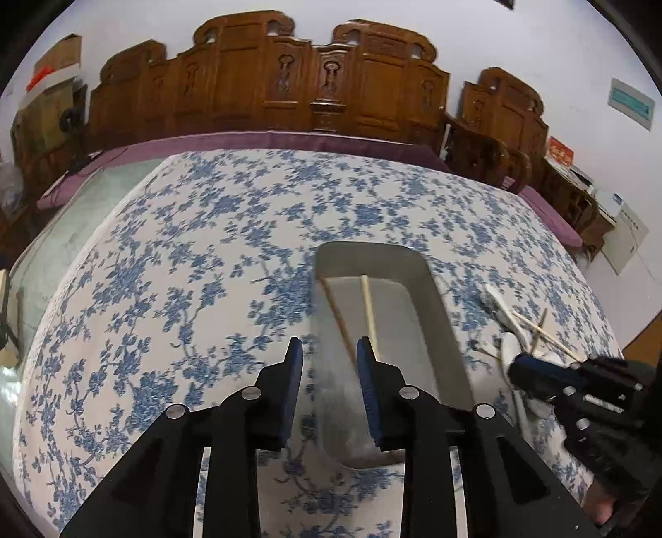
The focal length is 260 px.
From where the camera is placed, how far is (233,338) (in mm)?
232

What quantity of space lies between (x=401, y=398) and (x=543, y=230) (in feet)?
2.448

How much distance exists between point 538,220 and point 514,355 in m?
0.574

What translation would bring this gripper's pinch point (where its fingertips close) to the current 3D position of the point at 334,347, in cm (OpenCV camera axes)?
(0.4, 2.8, 10.7)

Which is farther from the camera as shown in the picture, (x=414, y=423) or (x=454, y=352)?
(x=454, y=352)

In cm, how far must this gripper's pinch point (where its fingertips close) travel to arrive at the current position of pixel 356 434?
10.9

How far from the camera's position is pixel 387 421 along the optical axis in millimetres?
72

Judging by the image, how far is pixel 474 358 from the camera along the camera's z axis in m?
0.245

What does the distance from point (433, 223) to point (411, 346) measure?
0.835ft

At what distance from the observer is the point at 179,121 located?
3.089 ft

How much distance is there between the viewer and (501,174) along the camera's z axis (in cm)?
66.5

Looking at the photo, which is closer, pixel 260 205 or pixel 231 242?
pixel 231 242

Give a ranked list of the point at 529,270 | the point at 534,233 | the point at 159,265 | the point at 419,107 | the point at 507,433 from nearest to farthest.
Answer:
1. the point at 507,433
2. the point at 159,265
3. the point at 529,270
4. the point at 534,233
5. the point at 419,107

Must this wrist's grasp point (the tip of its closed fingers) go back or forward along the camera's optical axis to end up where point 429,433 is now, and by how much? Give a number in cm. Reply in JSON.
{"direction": "back", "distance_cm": 7.0}

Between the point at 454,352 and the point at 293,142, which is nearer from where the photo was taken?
the point at 454,352

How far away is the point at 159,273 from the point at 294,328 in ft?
0.623

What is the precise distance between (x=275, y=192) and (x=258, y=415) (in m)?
0.403

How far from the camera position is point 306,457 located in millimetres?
168

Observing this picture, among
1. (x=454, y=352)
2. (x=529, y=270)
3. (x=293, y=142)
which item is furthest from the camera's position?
(x=293, y=142)

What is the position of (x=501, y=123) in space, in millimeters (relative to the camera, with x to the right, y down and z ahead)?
(976, -905, 994)

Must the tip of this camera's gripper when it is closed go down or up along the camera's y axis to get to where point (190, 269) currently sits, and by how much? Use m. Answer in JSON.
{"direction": "up", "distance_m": 0.050}

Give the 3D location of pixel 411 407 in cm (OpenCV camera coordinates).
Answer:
(2.6, 4.1, 7.2)

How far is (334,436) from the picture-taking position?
18.2cm

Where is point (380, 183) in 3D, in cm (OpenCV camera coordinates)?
(10.1, -20.3, 49.0)

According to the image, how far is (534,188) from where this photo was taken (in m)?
1.160

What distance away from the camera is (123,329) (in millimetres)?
211

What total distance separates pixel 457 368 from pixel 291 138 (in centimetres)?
105.1
